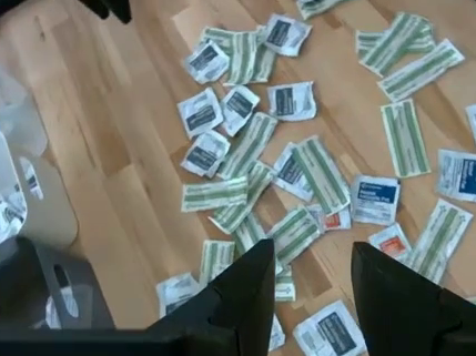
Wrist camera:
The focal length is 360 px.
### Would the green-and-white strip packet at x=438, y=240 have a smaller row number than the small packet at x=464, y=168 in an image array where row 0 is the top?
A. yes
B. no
B

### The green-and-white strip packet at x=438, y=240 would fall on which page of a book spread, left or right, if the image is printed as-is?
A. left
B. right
B

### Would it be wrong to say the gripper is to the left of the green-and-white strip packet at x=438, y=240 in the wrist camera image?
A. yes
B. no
B

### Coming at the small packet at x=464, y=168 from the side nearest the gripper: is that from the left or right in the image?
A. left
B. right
A

